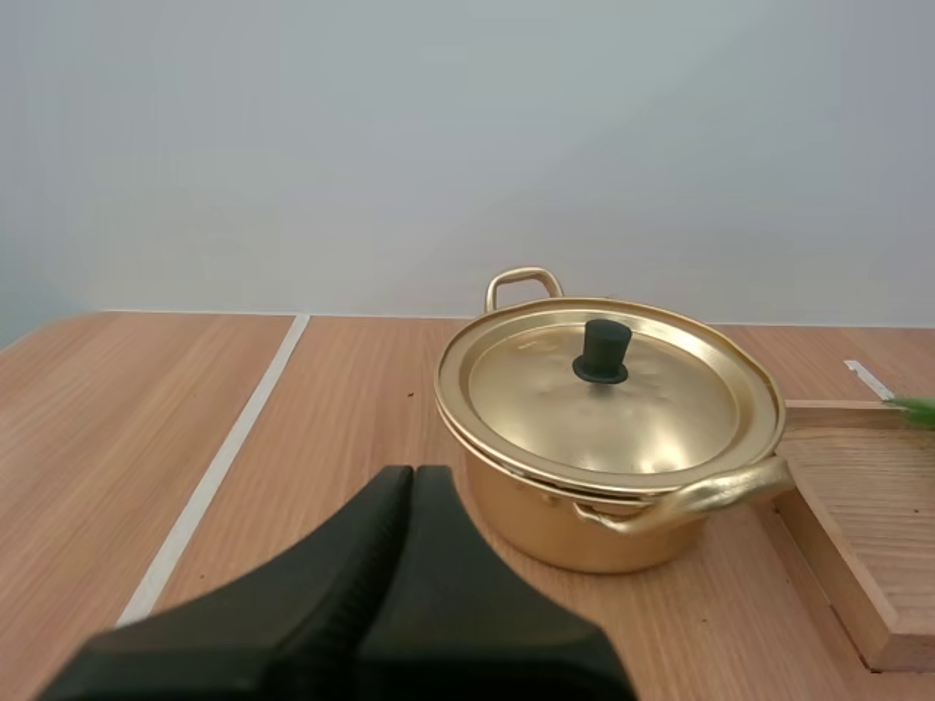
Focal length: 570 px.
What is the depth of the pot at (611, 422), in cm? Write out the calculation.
Real span: about 15.8 cm
Opposite edges: (435, 378), (776, 493)
Span in pixels = sqrt((776 - 435)^2 + (493 - 378)^2) = 360 px
Depth = focal length * real span / span in pixels = 570 * 15.8 / 360 = 25.0 cm
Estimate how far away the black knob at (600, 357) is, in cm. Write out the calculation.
Real span: about 3.1 cm
Opposite edges: (598, 383), (605, 320)
Span in pixels = sqrt((605 - 598)^2 + (383 - 320)^2) = 63 px
Depth = focal length * real span / span in pixels = 570 * 3.1 / 63 = 28.0 cm
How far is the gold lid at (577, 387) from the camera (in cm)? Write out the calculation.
Real span: about 16.5 cm
Opposite edges: (448, 345), (771, 452)
Span in pixels = sqrt((771 - 448)^2 + (452 - 345)^2) = 340 px
Depth = focal length * real span / span in pixels = 570 * 16.5 / 340 = 27.7 cm
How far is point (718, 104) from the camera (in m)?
0.407
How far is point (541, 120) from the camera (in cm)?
41.4
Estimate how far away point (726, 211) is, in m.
0.448
